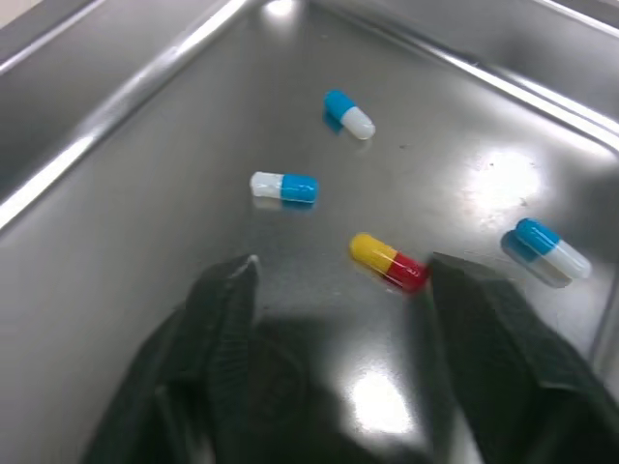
Tell me the distance from the viewpoint to pixel (490,49).
Answer: 13.9 cm
depth check: pixel (138,304) vs pixel (98,88), which is farther
Answer: pixel (98,88)
How far into the scene is pixel (364,109), counting from the camera?
Answer: 13.1 cm
Find the distance between pixel (313,379) and the camera.
Answer: 9.5 cm
